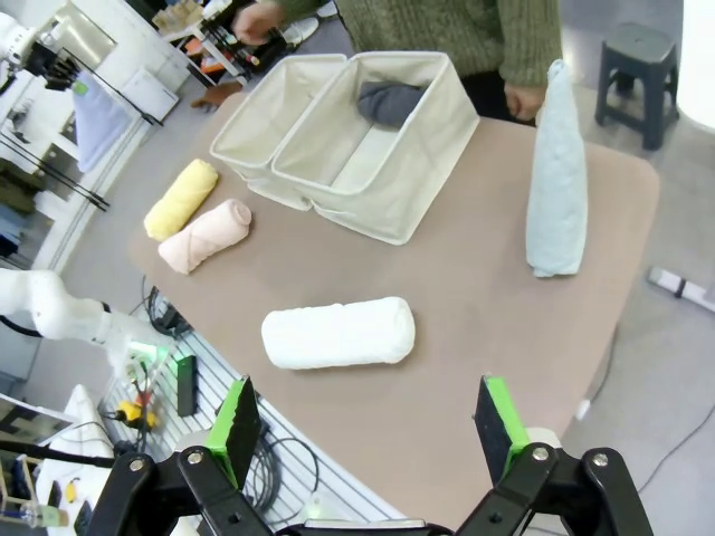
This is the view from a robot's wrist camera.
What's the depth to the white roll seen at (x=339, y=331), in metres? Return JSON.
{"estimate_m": 0.522}
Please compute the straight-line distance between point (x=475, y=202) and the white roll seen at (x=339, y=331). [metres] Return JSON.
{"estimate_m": 0.282}
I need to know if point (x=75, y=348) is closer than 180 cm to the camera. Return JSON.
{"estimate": false}
